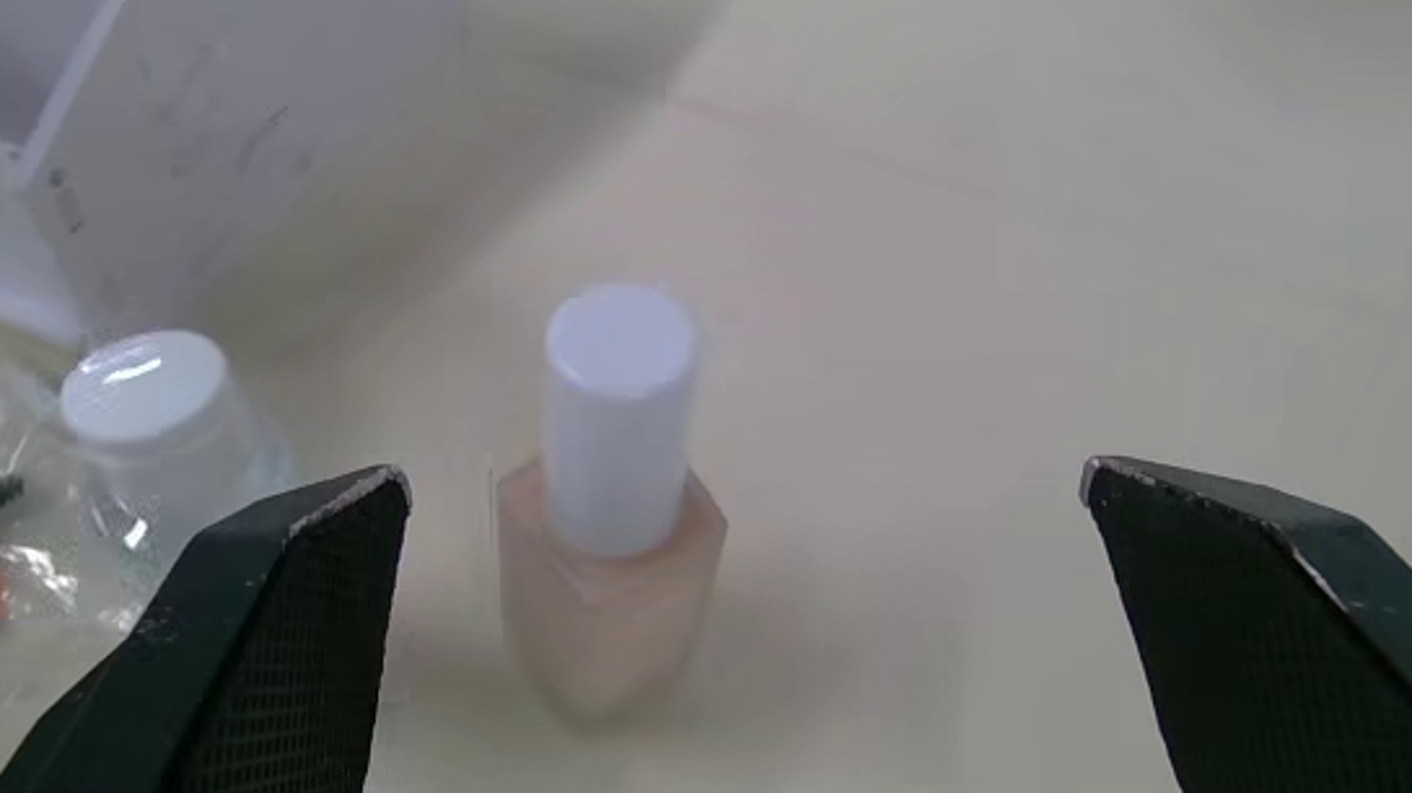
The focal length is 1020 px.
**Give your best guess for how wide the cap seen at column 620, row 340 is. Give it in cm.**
The cap seen at column 620, row 340 is roughly 2 cm across.

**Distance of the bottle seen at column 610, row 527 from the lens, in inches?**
The depth of the bottle seen at column 610, row 527 is 7 in.

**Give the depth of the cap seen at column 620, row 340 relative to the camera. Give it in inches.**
The z-distance from the camera to the cap seen at column 620, row 340 is 6 in.

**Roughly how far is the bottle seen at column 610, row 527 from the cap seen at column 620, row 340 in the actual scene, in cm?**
The bottle seen at column 610, row 527 and the cap seen at column 620, row 340 sit about 3 cm from each other.

